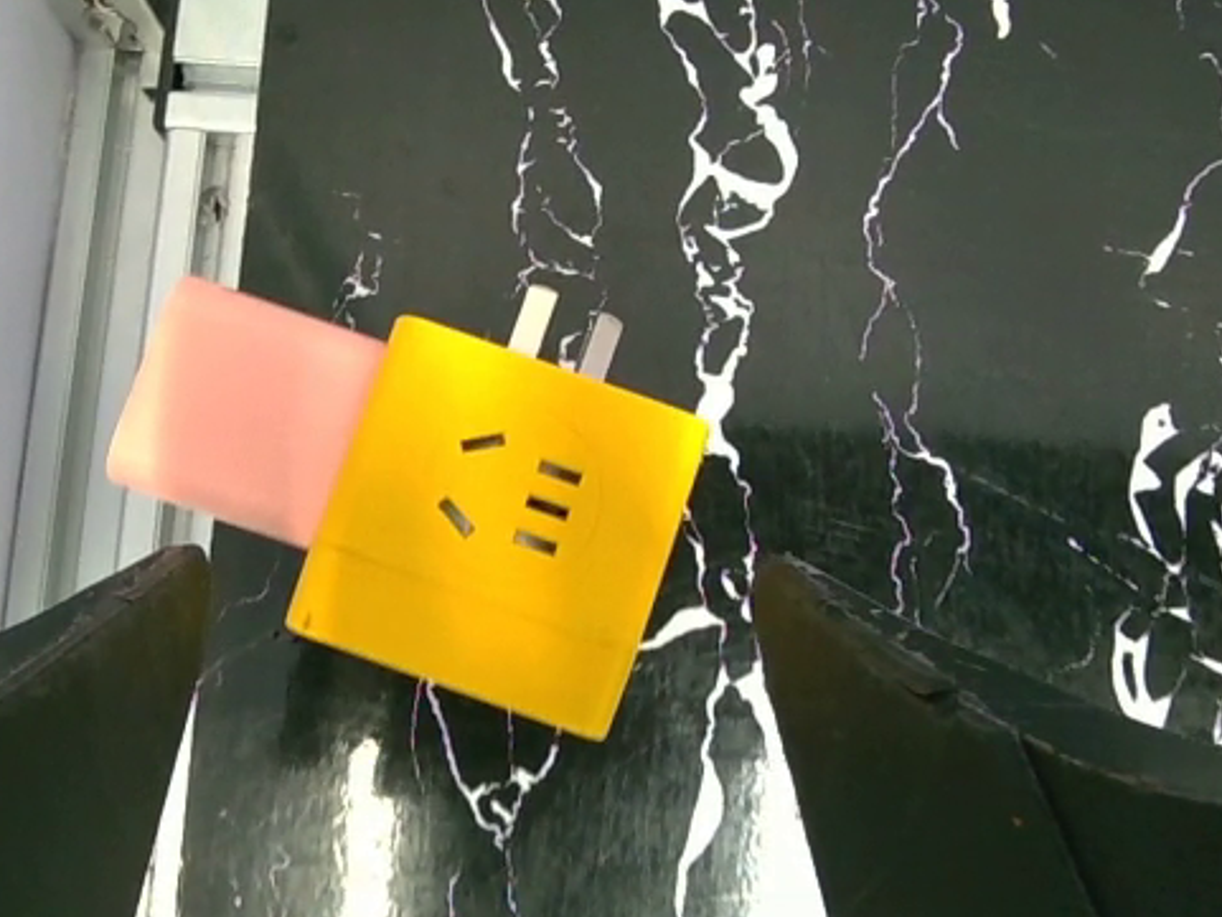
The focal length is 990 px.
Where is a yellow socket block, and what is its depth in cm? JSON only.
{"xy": [509, 496], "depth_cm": 17.1}
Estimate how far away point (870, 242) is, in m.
0.237
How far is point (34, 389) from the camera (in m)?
0.274
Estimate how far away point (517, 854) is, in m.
0.221
